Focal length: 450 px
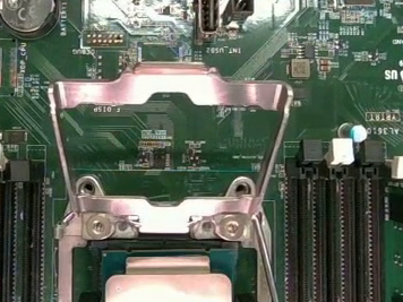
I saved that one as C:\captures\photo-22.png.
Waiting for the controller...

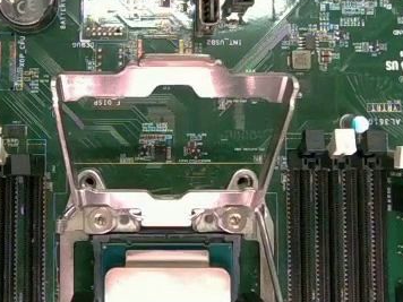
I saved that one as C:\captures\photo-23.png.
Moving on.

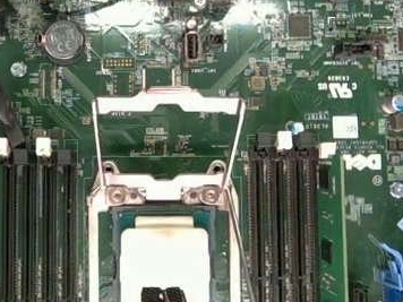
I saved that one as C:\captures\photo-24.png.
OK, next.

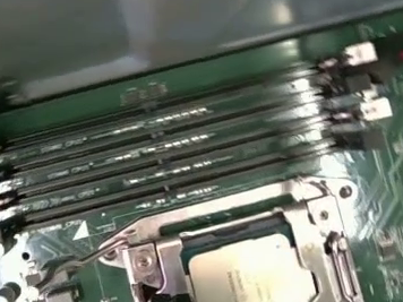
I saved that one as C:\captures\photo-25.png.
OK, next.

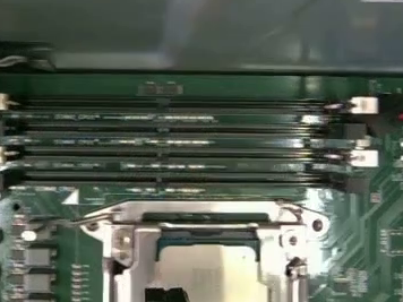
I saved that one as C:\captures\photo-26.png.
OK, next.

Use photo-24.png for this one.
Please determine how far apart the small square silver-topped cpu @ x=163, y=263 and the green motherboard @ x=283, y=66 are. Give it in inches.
4.6 in

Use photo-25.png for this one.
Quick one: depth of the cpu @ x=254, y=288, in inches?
6.7 in

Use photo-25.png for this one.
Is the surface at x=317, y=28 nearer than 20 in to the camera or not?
yes

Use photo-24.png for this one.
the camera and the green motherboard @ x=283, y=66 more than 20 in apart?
no

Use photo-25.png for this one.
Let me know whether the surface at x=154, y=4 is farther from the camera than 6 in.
no

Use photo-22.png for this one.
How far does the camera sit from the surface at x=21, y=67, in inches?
6.2 in

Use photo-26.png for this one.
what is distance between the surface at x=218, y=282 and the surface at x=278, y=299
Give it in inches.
1.0 in

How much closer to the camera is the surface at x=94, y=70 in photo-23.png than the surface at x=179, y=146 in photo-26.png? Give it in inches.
1.1 in

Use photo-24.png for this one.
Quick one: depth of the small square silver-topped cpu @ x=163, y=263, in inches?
8.6 in

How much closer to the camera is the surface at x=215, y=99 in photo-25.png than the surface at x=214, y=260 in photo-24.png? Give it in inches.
2.2 in

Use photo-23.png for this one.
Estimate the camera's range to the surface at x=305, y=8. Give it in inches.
6.6 in

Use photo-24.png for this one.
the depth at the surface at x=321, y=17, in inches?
9.4 in

